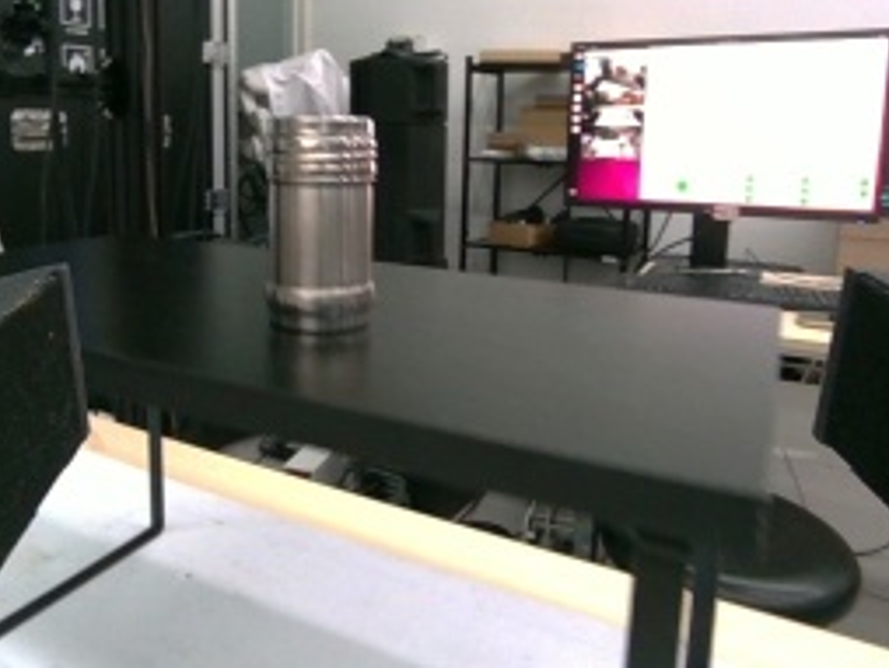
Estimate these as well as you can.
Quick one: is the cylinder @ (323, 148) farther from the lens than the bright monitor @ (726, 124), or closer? closer
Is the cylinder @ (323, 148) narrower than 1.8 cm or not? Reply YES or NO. NO
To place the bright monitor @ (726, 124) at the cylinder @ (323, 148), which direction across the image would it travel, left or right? left
